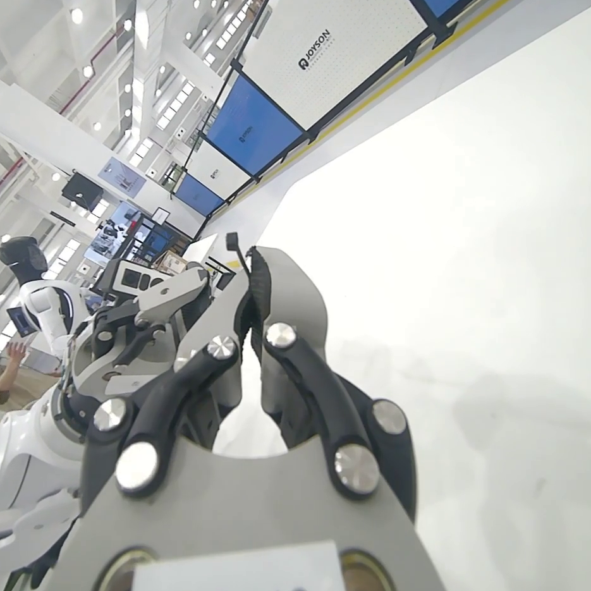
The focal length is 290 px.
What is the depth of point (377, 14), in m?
1.877
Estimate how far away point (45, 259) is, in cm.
157.6
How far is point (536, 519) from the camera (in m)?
0.128
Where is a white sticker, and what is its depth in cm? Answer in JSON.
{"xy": [296, 583], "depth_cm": 4.5}
